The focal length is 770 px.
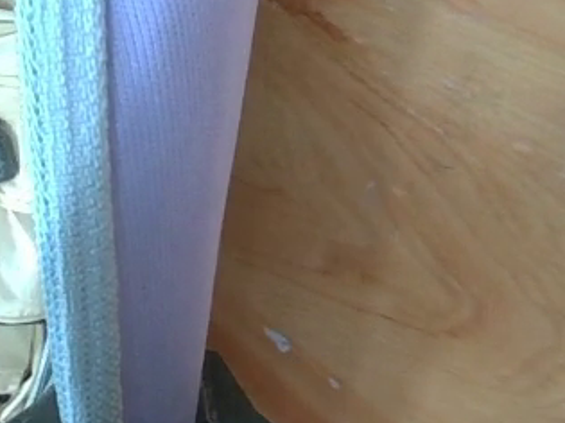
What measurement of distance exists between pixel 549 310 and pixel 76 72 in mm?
94

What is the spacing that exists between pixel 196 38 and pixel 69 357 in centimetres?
3.7

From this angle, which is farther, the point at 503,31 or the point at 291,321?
the point at 291,321

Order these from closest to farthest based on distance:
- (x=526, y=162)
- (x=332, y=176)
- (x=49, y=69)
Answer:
(x=49, y=69), (x=526, y=162), (x=332, y=176)

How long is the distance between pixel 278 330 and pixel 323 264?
0.019 metres

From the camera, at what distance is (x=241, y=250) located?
0.558 ft

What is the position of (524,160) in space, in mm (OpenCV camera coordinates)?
(40, -8, 136)

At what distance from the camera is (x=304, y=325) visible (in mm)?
162

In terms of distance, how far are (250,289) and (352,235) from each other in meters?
0.028

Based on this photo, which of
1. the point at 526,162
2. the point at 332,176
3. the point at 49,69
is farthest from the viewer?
the point at 332,176

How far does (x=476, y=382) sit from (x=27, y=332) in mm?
99

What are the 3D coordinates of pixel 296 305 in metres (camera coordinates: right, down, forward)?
(0.003, 0.020, 0.163)

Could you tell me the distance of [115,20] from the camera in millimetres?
74

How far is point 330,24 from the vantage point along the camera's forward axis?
6.06 inches

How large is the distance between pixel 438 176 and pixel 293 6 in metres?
0.046

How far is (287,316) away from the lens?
0.539ft

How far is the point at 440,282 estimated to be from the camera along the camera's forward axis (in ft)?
0.477

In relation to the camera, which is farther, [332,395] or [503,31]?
[332,395]

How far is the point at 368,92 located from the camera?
5.93 inches

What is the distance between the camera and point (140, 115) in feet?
0.255

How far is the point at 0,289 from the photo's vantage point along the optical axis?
0.161 metres

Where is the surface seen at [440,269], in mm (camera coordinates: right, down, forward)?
(28, 11, 145)
